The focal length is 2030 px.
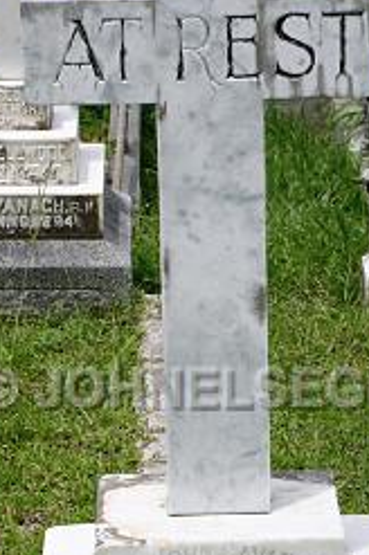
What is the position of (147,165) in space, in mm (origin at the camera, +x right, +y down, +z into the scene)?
(-152, -460, 8369)

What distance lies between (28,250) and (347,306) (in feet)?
3.40

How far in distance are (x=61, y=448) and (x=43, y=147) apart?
5.32 feet

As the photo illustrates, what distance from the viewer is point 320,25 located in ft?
10.8

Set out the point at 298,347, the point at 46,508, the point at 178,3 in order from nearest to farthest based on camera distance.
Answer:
1. the point at 178,3
2. the point at 46,508
3. the point at 298,347

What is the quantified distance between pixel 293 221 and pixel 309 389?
139 cm

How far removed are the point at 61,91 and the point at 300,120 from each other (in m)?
4.88

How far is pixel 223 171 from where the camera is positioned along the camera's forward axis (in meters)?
3.37

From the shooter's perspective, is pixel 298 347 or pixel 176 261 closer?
pixel 176 261

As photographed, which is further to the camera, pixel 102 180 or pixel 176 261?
pixel 102 180

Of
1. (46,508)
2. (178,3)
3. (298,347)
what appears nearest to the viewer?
(178,3)

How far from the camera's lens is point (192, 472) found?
3.47m

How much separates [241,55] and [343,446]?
7.02 ft

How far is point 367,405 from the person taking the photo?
18.4ft

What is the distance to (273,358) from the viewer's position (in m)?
5.91

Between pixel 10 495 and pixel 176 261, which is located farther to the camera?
pixel 10 495

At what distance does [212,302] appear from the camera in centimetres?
342

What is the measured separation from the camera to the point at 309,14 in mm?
3294

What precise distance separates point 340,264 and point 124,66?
332 centimetres

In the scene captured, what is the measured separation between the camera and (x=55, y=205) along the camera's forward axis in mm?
6593

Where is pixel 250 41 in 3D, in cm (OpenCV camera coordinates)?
(11, -38, 330)

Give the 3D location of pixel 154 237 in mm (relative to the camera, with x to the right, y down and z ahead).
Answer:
(-106, -141, 7143)

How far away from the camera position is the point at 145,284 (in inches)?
265
